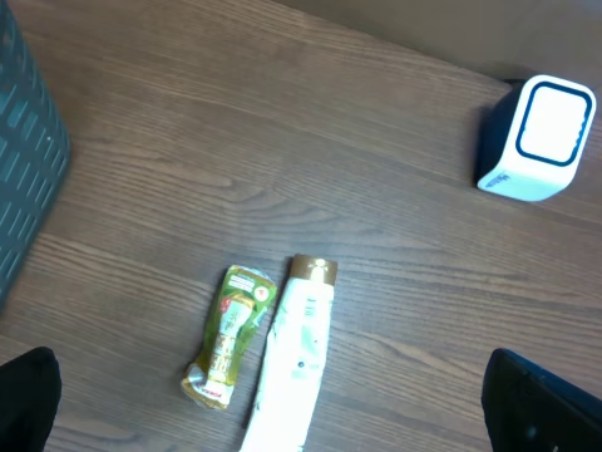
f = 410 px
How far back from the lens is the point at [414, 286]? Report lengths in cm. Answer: ~48.5 centimetres
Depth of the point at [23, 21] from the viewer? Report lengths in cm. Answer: ~45.8 centimetres
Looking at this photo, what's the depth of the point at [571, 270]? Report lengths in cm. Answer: ~53.2 centimetres
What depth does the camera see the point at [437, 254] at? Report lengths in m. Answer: ~0.500 metres
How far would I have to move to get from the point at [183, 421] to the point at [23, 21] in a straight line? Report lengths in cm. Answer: ~49.6 centimetres
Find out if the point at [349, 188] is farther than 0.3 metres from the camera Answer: Yep
